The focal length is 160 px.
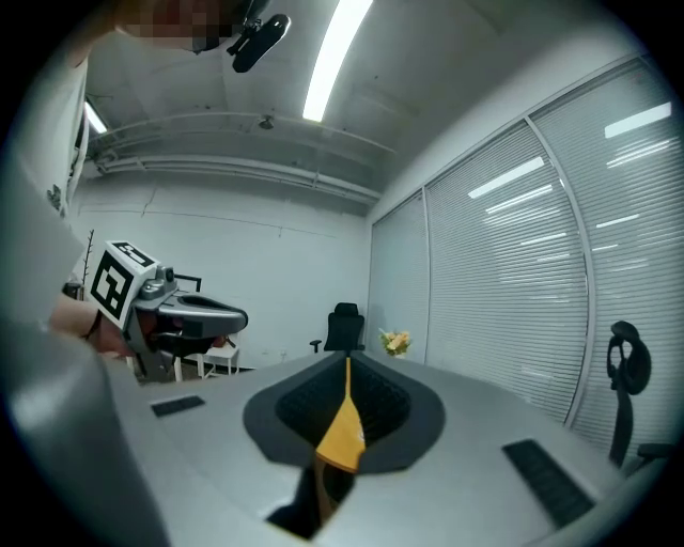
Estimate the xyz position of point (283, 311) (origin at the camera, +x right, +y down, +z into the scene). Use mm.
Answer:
(-877, 596, 2227)

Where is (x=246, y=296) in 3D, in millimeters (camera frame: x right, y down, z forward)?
(-1400, 372, 2090)

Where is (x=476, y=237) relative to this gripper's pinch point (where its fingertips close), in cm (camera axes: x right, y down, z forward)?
(93.0, -28.3, 81.7)

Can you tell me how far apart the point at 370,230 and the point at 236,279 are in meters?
2.193

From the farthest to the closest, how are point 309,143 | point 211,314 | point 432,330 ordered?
1. point 309,143
2. point 432,330
3. point 211,314

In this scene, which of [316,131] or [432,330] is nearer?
[432,330]

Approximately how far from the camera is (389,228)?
6.703 feet

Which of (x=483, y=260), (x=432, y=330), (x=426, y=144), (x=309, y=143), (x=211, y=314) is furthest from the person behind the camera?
(x=309, y=143)

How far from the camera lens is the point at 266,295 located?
7.152ft

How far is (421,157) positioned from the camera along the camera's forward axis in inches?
58.97

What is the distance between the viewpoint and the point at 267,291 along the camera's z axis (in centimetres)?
219.2

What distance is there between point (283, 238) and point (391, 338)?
2.101 meters

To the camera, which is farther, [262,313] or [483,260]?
[262,313]

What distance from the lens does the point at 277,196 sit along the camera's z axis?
2386 mm

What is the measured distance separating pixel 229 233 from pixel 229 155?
138.2 cm

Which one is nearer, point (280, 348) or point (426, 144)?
point (426, 144)

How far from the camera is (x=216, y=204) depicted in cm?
206.4

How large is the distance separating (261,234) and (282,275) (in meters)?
0.707

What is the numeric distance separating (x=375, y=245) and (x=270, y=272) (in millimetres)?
1603

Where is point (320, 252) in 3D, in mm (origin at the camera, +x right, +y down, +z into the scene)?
(-371, -283, 2486)

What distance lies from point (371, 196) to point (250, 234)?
1.927 meters

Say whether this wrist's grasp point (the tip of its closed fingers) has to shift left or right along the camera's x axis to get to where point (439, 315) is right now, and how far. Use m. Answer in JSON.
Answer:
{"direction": "right", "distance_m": 0.772}

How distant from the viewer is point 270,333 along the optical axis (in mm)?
2129

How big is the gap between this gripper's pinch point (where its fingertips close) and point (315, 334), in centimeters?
244.4

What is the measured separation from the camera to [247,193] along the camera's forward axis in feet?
7.340

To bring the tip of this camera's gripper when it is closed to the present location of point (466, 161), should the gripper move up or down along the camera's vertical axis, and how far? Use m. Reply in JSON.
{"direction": "up", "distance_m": 0.948}

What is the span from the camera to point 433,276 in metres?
1.272
